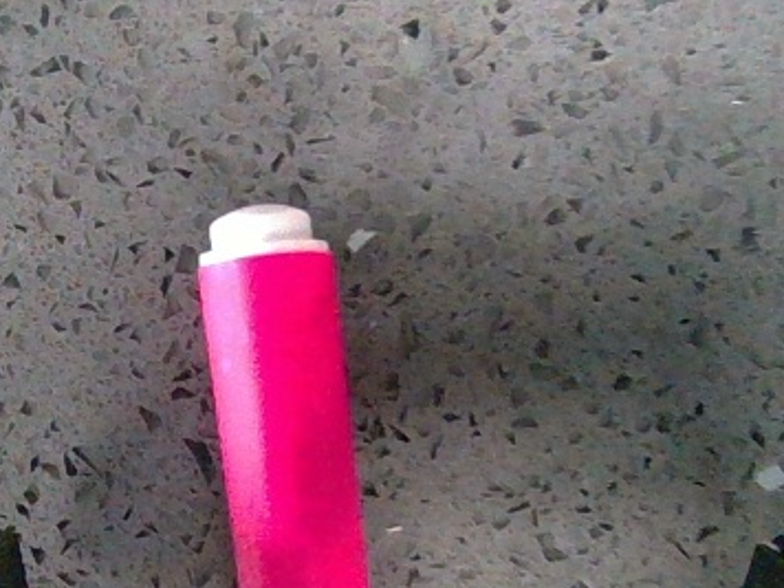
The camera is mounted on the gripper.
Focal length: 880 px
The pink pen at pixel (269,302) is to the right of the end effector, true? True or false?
false
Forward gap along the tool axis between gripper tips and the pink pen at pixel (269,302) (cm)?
0.9 centimetres
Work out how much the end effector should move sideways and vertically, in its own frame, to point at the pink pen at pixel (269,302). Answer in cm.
left: 1.1 centimetres, up: 2.8 centimetres
